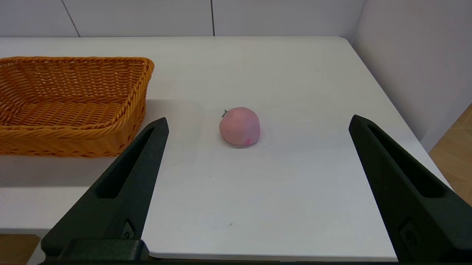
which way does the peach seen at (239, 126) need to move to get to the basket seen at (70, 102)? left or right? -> left
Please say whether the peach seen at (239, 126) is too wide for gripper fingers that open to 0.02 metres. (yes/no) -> yes
